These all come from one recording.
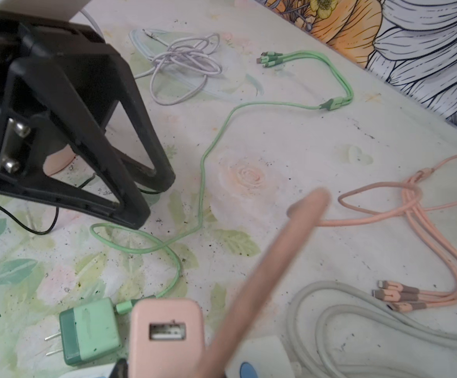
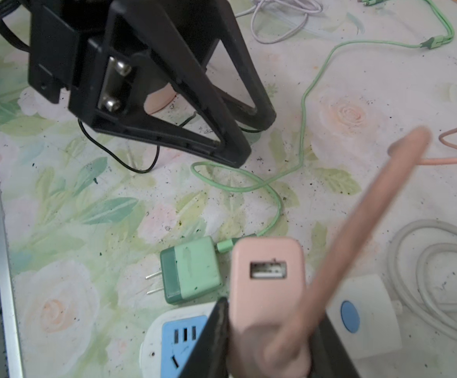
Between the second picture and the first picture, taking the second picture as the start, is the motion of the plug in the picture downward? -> yes
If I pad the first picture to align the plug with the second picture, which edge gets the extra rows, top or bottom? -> bottom
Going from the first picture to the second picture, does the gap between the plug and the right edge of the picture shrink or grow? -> shrink
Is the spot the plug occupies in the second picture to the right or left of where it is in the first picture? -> right
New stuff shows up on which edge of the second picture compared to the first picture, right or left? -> left
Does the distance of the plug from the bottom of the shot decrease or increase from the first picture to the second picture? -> increase
